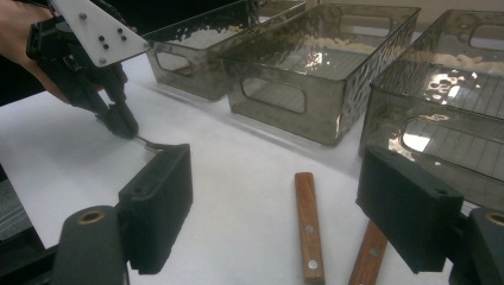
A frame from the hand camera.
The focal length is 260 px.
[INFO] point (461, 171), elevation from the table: 1 inch
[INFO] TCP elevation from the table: 4 inches
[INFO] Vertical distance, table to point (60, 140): 0 inches
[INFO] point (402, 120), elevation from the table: 2 inches
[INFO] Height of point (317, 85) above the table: 3 inches
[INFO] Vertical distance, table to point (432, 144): 0 inches
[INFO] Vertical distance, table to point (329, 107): 2 inches
